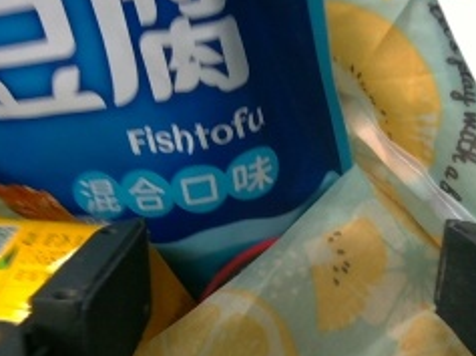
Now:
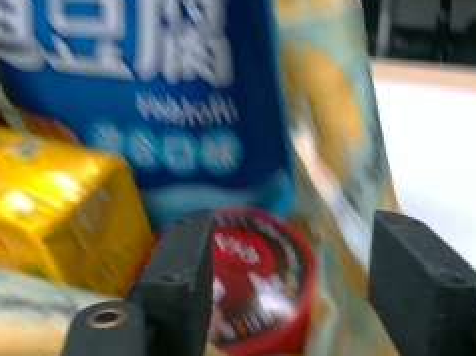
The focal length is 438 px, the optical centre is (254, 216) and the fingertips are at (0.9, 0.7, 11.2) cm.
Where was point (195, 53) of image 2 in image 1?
[189, 49]
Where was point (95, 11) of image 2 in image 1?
[26, 25]
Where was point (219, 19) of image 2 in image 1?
out of view
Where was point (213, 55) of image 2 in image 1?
[217, 46]
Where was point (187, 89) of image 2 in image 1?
[189, 102]
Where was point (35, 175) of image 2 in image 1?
[14, 281]
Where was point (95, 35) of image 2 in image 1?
[35, 59]
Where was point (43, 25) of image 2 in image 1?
out of view
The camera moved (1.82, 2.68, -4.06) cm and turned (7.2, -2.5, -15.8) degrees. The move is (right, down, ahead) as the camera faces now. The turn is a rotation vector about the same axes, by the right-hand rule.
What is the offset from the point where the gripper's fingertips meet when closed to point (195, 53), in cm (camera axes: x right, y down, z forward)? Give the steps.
Match in image 1: (189, 49)
Lens distortion: small
With the camera's turn undone = (189, 49) rotated by (-7.2, 2.5, 15.8) degrees = (249, 101)
Shift in x = 249 - 195 = 54 px
Pixels from centre = 249 - 254 = -5 px
Depth = (focal length × move right - pixels from centre × move ahead) / shift = (438 × 1.82 - (-5) × (-4.06)) / 54 = (797.16 - 20.3) / 54 = 776.86 / 54 = 14.4 cm
Right of the camera = (x - centre x) × depth / focal length = (195 - 254) × 14.4 / 438 = -1.9 cm
Down from the camera = (y - centre y) × depth / focal length = (53 - 216) × 14.4 / 438 = -5.4 cm
Offset = (right, down, depth) - fingertips = (-1.9, -5.4, 14.4) - (0.9, 0.7, 11.2) = (-2.8, -6.1, 3.2) cm
Between the fingers? no
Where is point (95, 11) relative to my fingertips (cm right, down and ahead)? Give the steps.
Match in image 1: (26, 25)
Lens distortion: small
With the camera's turn undone = (26, 25) rotated by (-7.2, 2.5, 15.8) degrees = (109, 42)
Shift in y = 42 - 11 = 31 px
Pixels from centre = 42 - 216 = -174 px
Depth = (focal length × move down - pixels from centre × move ahead) / shift = (438 × 2.68 - (-174) × (-4.06)) / 31 = (1173.84 - 706.44) / 31 = 467.4 / 31 = 15.1 cm
Right of the camera = (x - centre x) × depth / focal length = (95 - 254) × 15.1 / 438 = -5.5 cm
Down from the camera = (y - centre y) × depth / focal length = (11 - 216) × 15.1 / 438 = -7.1 cm
Offset = (right, down, depth) - fingertips = (-5.5, -7.1, 15.1) - (0.9, 0.7, 11.2) = (-6.4, -7.8, 3.9) cm
Between the fingers? no
